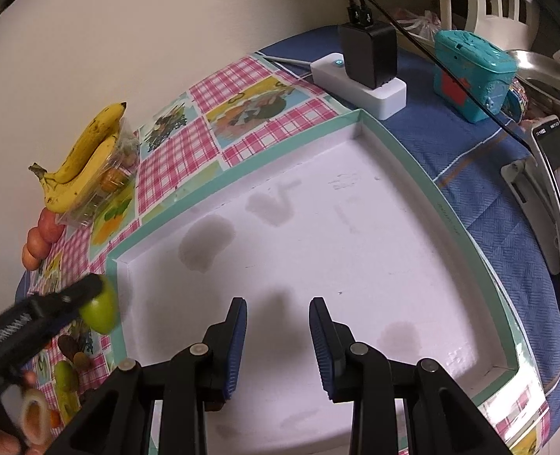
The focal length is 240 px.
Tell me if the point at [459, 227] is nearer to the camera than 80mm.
nope

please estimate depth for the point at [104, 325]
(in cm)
about 14.4cm

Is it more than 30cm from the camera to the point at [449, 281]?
nope

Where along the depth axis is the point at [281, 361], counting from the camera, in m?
about 0.145m

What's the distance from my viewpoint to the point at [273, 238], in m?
about 0.185m

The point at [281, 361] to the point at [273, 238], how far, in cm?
about 9.2cm

